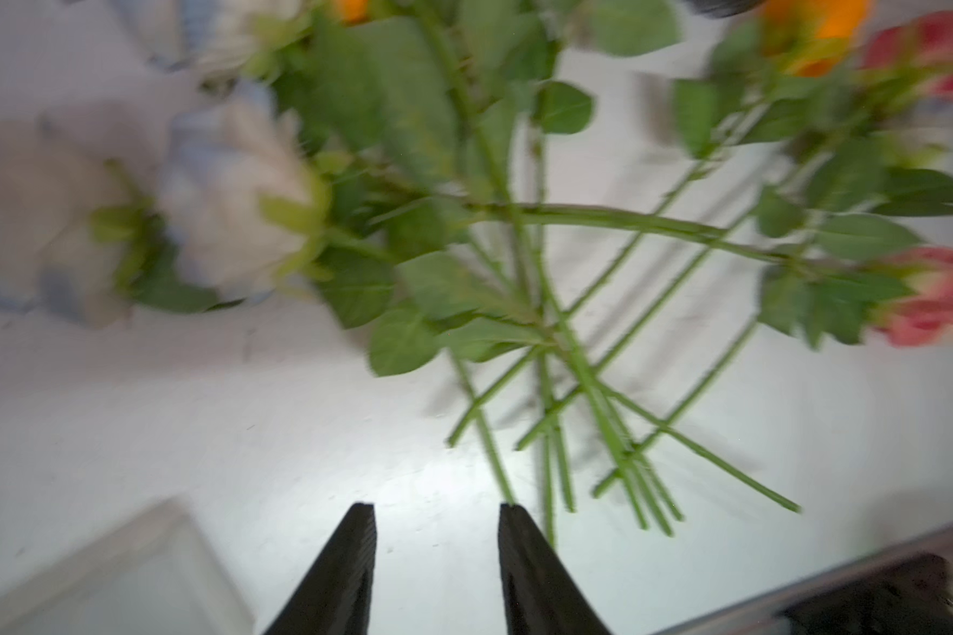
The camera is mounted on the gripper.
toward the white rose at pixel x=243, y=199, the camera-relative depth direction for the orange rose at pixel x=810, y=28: closer
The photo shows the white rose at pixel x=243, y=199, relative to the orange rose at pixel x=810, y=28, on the left.
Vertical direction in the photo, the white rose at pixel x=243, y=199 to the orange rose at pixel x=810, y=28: up.
